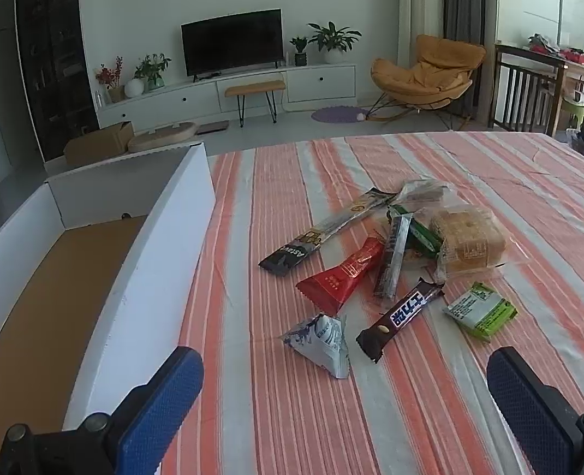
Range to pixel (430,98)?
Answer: The camera is 1.81 m from pixel (430,98).
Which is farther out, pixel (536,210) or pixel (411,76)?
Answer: Pixel (411,76).
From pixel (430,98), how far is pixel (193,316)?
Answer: About 1.98 m, straight-line.
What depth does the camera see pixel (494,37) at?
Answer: About 1.86 m.
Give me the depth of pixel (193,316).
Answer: Somewhere near 0.33 m.
